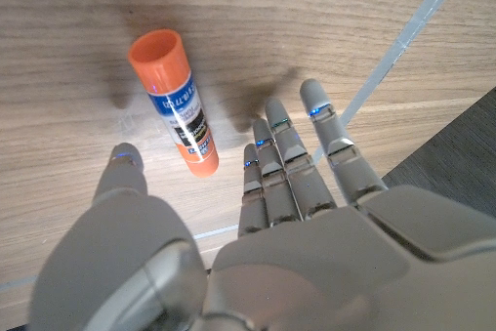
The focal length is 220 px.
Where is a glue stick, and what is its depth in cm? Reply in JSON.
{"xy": [178, 102], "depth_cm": 11.9}
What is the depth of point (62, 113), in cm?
13.3
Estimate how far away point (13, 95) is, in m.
0.117
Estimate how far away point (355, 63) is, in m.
0.173
